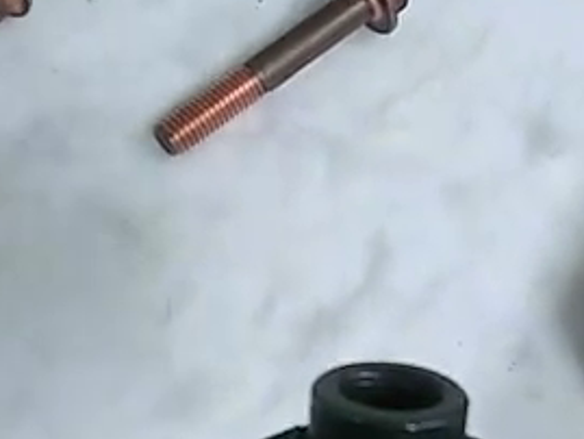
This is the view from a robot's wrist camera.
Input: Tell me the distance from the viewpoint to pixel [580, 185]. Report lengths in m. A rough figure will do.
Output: Around 0.26m.
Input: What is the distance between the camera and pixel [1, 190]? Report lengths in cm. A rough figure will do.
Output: I'd say 24cm.
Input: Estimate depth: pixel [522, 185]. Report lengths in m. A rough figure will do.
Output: It's roughly 0.26m from the lens.
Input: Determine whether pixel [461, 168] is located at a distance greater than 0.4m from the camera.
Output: No.
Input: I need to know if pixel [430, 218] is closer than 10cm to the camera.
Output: No.
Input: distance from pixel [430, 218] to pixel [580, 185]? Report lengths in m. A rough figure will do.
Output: That's roughly 0.05m.
